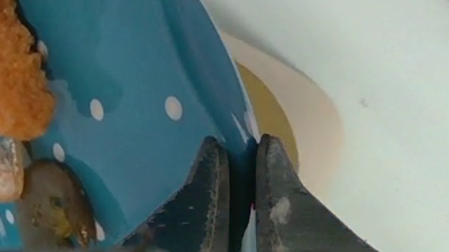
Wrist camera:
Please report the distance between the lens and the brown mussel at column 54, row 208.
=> approximately 0.205 m
